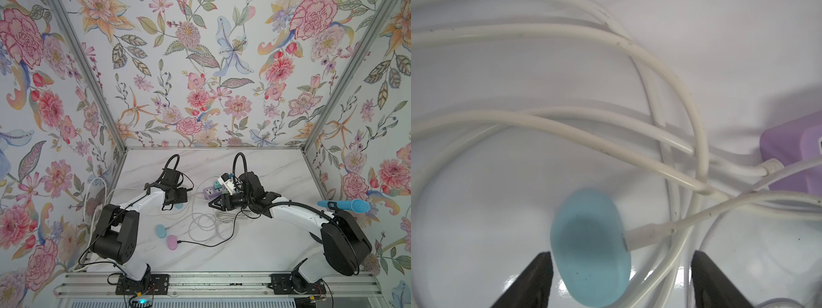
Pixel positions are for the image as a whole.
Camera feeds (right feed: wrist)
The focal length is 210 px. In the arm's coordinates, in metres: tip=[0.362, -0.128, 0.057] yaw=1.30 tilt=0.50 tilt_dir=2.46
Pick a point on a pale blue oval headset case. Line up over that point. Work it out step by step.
Pale blue oval headset case: pixel (591, 248)
Where the gripper would land: (615, 246)
Gap right in the picture: about -0.013 m
Gap up in the picture: about 0.001 m
Picture right, in the arm's axes = (cos(yaw), sin(yaw)) = (cos(1.30), sin(1.30)) = (0.267, 0.964)
Picture up, in the arm's axes = (-sin(yaw), cos(yaw)) = (-0.964, 0.267)
Move = gap right * picture right + gap up * picture up = -0.013 * (0.267, 0.964) + 0.001 * (-0.964, 0.267) = (-0.004, -0.012) m
New position = tip + move = (0.362, -0.128) + (-0.004, -0.012) = (0.358, -0.140) m
Length of the move = sqrt((-0.004)^2 + (-0.012)^2) = 0.013 m
Already lined up (within 0.02 m)? 0.013 < 0.02, so yes
